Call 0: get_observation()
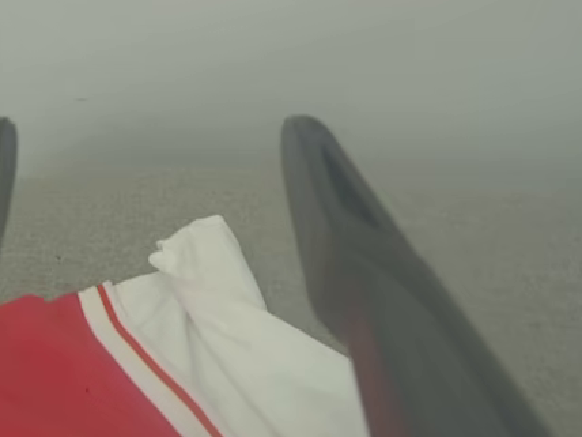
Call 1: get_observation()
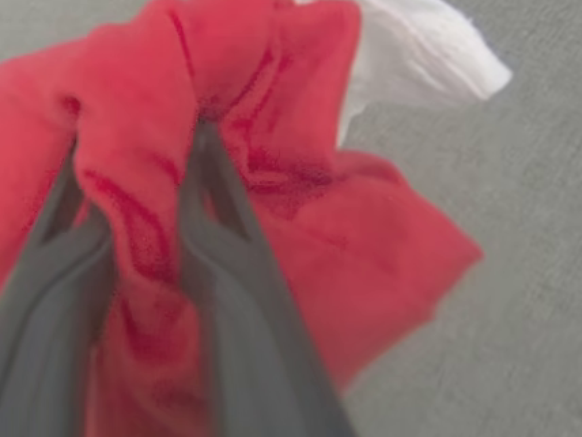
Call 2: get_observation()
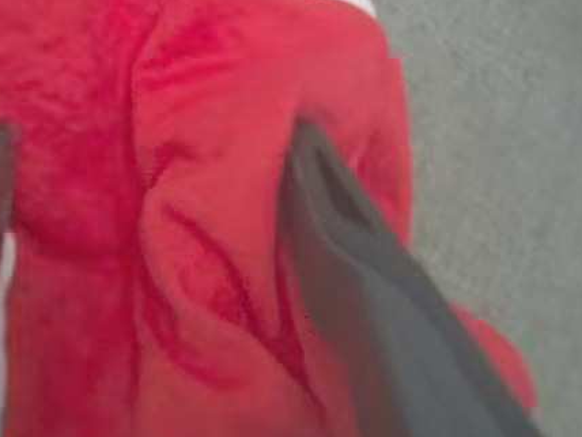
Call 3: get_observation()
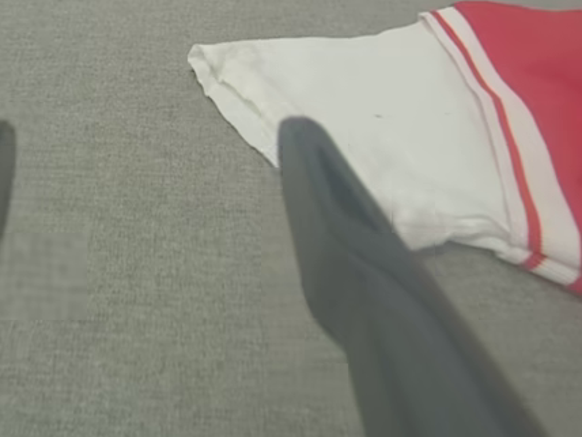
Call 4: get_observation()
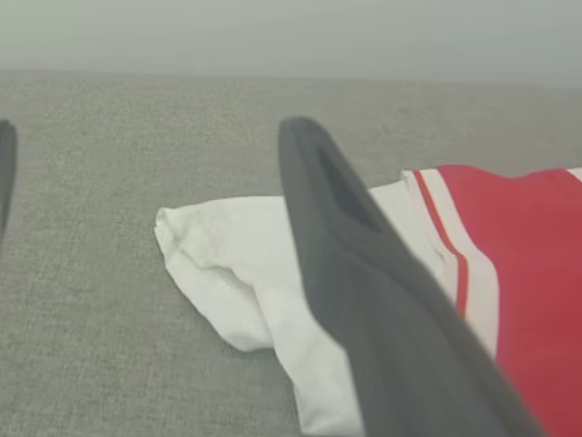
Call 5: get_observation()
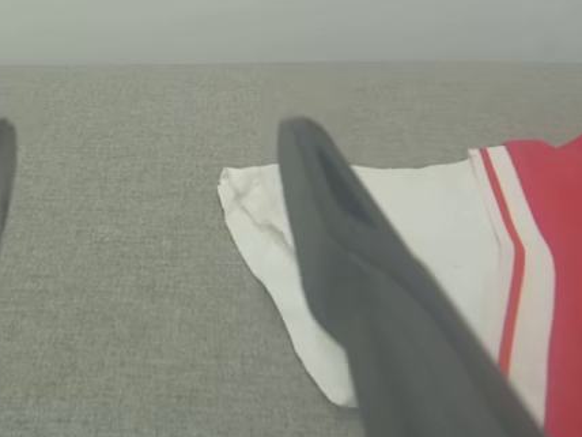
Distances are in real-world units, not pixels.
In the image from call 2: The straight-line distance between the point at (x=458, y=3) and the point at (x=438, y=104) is 33 millimeters.
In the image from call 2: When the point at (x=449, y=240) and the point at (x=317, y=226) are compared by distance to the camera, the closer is the point at (x=317, y=226).
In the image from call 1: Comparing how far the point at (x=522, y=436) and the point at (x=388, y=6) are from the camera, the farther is the point at (x=522, y=436).
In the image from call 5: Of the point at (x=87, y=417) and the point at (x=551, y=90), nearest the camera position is the point at (x=87, y=417).
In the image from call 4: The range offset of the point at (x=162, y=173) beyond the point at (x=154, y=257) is 51 millimeters.
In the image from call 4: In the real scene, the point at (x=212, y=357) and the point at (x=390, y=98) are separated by 244 millimeters, point to point.
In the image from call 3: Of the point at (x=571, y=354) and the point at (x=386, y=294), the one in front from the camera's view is the point at (x=386, y=294).
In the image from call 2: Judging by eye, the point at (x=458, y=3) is 182 millimeters from the camera.
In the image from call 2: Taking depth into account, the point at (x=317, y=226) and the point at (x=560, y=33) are 141 millimeters apart.
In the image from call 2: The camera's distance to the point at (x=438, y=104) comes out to 170 millimeters.
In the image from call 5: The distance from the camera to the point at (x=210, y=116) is 391 millimeters.
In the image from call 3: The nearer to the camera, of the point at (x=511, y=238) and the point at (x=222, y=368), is the point at (x=222, y=368).
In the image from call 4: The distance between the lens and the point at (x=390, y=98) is 445 millimeters.
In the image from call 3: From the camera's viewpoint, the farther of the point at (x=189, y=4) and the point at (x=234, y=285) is the point at (x=189, y=4).
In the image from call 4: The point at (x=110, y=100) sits 422 millimeters from the camera.
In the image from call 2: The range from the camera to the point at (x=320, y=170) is 94 millimeters.
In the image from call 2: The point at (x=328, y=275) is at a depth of 86 millimeters.
